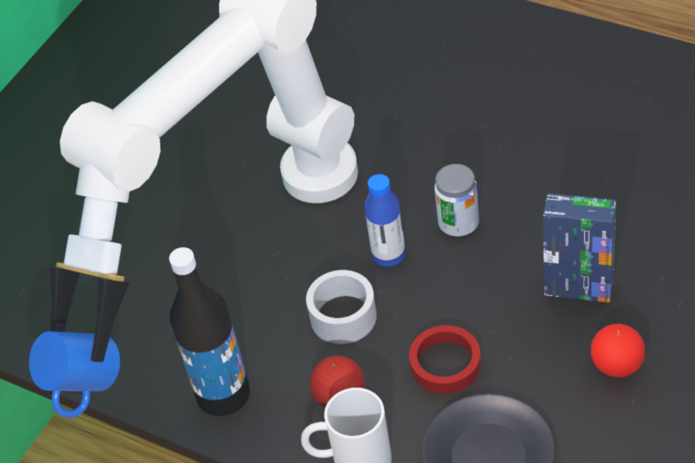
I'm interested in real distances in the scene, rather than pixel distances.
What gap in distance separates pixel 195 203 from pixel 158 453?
773 mm

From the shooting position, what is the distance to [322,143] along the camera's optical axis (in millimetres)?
2226

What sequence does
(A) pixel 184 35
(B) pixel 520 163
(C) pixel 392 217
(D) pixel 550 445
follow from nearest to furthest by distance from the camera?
(D) pixel 550 445
(C) pixel 392 217
(B) pixel 520 163
(A) pixel 184 35

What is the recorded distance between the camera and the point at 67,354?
6.449ft

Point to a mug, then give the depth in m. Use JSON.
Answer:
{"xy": [352, 421], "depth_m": 2.017}

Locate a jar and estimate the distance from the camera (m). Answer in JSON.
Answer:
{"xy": [457, 200], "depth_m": 2.188}

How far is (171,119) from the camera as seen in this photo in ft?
6.598

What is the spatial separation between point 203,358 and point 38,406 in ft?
3.550

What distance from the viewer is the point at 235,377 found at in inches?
80.69

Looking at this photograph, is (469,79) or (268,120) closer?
(268,120)

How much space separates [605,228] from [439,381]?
304mm

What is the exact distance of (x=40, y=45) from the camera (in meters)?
2.625

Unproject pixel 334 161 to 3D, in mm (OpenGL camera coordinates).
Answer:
(-19, 106, -2309)

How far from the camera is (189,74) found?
2.003 metres

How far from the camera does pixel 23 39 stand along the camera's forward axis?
2.578 meters

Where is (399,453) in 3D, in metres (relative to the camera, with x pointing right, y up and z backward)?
(0.070, -0.295, -2.023)

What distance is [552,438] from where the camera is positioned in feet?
6.529

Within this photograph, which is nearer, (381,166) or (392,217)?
(392,217)

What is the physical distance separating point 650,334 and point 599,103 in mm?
452
